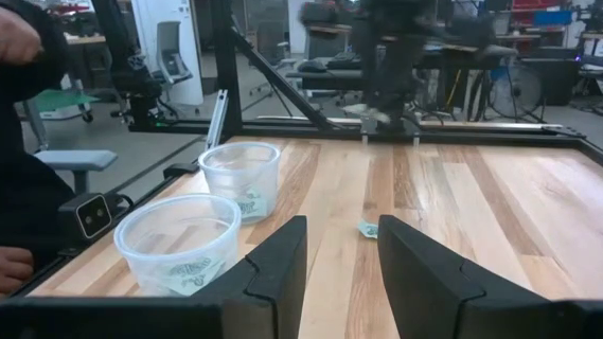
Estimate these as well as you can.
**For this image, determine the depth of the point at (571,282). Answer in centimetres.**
about 33 centimetres

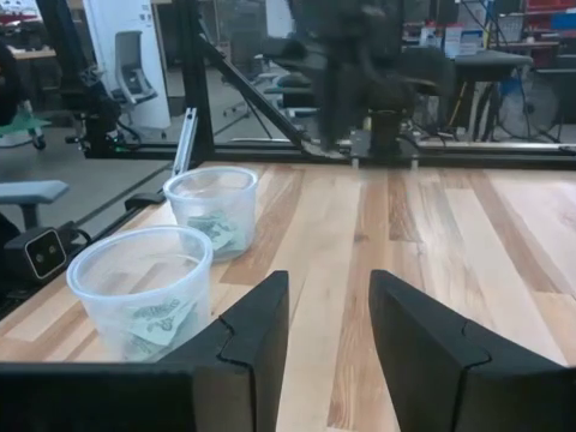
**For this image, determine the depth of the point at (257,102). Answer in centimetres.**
about 74 centimetres

